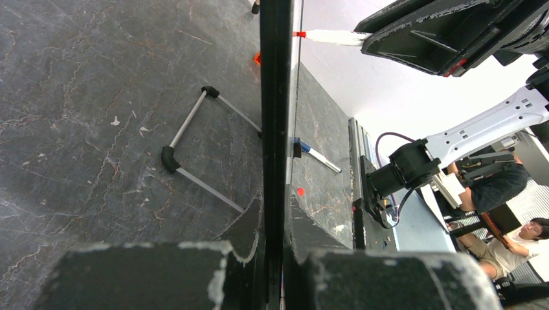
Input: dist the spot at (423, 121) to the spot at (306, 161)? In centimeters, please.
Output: ~56.7 centimeters
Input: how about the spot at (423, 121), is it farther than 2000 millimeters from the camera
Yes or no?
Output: no
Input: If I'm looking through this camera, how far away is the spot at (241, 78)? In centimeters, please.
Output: ~45.4 centimeters
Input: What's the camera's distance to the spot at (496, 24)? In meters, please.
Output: ~0.203 meters
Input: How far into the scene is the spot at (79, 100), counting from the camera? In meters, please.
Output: ~0.225 meters
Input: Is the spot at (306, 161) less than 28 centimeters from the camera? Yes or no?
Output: no
